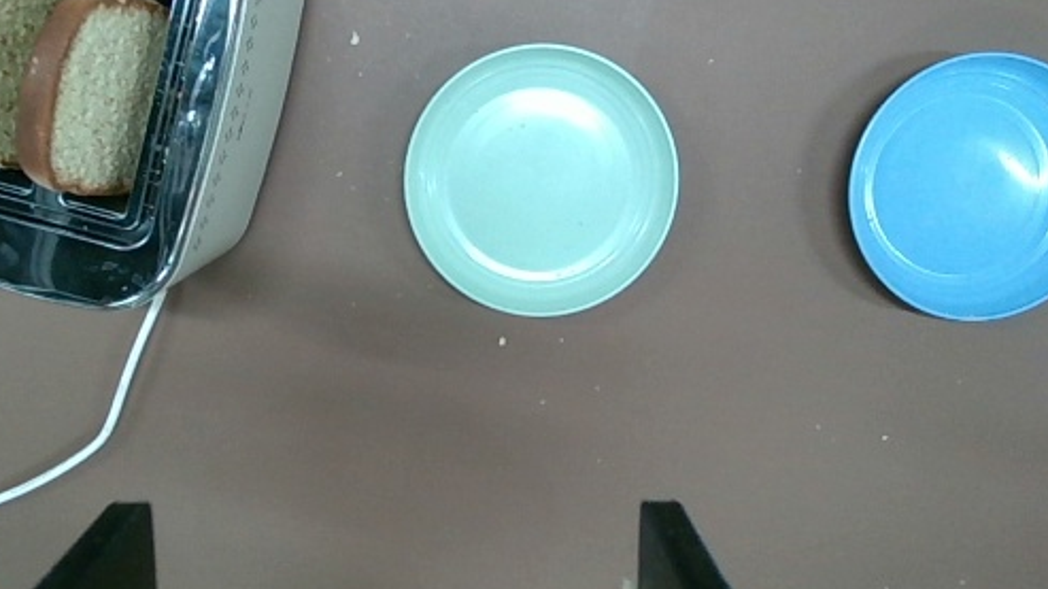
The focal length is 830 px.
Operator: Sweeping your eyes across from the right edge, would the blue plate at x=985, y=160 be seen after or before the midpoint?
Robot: before
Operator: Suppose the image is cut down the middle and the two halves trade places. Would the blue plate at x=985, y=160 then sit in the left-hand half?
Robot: yes
